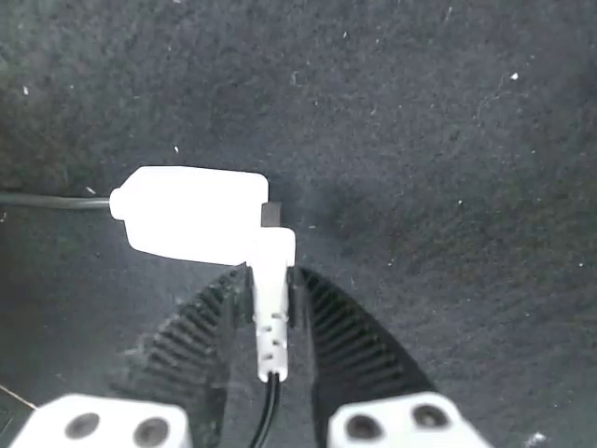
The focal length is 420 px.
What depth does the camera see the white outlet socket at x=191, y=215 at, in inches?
5.6 inches, roughly.

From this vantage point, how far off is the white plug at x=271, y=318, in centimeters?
Roughly 12.5 centimeters.

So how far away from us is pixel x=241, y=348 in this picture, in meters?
The depth is 0.196 meters.

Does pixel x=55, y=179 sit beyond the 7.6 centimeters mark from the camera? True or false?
True.

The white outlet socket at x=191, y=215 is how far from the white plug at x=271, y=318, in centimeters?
Straight line: 4.5 centimeters.

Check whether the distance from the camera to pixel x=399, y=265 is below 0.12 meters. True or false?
False.

